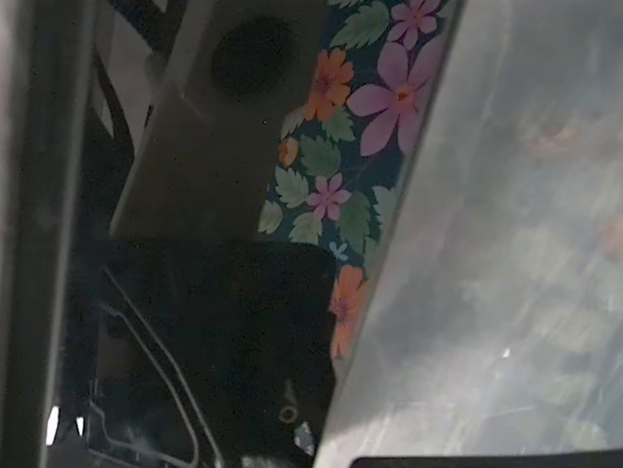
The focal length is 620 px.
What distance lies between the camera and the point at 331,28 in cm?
10.5

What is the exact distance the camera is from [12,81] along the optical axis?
0.219 ft

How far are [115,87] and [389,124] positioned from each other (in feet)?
0.182

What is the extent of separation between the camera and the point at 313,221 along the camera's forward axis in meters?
0.111

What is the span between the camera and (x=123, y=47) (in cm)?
7.5

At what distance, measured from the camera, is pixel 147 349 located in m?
0.087

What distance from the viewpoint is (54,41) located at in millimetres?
70

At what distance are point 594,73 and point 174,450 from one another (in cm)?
18.2

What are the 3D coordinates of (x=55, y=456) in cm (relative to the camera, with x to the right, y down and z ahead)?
(-3.4, 2.8, 7.8)

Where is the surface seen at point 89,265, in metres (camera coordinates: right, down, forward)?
(-0.027, 0.003, 0.077)

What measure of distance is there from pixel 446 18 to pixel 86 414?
3.23 inches

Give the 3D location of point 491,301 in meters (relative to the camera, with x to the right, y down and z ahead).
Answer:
(0.052, 0.022, 0.232)

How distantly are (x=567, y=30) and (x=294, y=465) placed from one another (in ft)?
0.437

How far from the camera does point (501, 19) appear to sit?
17.0 centimetres

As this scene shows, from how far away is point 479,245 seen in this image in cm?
20.7

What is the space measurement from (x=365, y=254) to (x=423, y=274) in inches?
2.34

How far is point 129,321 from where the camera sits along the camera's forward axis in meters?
0.083

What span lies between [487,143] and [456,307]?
46 millimetres
